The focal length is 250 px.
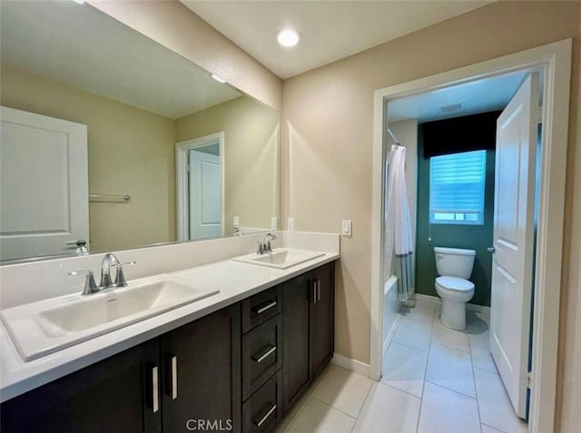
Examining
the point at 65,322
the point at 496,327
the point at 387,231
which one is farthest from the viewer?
the point at 387,231

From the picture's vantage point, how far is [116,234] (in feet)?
4.06

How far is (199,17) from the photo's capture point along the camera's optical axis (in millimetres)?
1473

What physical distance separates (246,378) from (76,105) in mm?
1448

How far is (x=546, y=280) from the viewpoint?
1.25 meters

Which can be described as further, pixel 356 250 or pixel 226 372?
pixel 356 250

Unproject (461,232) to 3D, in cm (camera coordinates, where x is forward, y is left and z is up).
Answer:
(296, -205, -20)

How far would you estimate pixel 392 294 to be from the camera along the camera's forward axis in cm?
252

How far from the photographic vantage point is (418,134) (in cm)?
319

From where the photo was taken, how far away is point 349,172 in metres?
1.86

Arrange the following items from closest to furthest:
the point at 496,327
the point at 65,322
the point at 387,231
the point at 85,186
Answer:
the point at 65,322 → the point at 85,186 → the point at 496,327 → the point at 387,231

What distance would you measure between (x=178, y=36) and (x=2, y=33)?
722mm

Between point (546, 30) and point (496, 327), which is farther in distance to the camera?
point (496, 327)

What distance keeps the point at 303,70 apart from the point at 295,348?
81.5 inches

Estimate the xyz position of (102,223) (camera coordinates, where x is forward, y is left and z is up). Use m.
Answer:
(1.19, 0.91, -0.03)

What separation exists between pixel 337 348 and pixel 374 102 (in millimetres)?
1877

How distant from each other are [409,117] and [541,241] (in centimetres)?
224

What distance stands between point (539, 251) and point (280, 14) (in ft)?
6.37

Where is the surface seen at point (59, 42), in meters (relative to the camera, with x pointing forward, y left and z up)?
(1.06, 0.99, 0.75)

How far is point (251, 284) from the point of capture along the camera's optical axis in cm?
118

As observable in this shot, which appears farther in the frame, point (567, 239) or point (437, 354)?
point (437, 354)

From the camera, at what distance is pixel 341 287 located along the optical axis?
193 centimetres

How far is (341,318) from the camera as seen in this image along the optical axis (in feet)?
6.36
